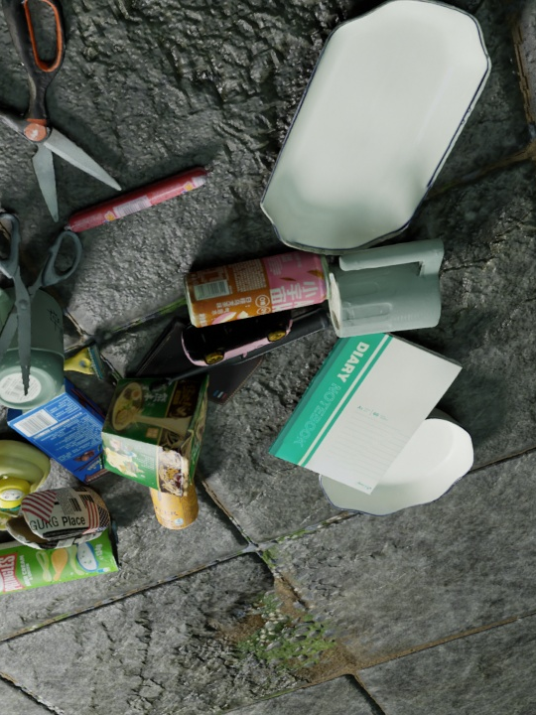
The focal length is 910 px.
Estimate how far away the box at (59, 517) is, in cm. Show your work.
Edges: (7, 525), (108, 509)
Real span ~ 12.7 cm
Apparent span = sqrt((108 - 7)**2 + (525 - 509)**2) = 102 px
Depth = focal length * real span / apparent span = 910 * 12.7 / 102 = 113.3 cm
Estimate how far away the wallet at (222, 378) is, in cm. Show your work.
Edges: (127, 376), (263, 358)
Real span ~ 15.7 cm
Apparent span = sqrt((263 - 127)**2 + (376 - 358)**2) = 137 px
Depth = focal length * real span / apparent span = 910 * 15.7 / 137 = 104.3 cm
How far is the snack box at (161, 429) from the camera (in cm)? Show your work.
Edges: (155, 380), (155, 490)
Real span ~ 12.6 cm
Apparent span = 490 - 380 = 110 px
Depth = focal length * real span / apparent span = 910 * 12.6 / 110 = 104.2 cm
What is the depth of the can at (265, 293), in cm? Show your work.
Edges: (186, 302), (325, 273)
Real span ~ 14.8 cm
Apparent span = sqrt((325 - 186)**2 + (302 - 273)**2) = 142 px
Depth = focal length * real span / apparent span = 910 * 14.8 / 142 = 94.8 cm
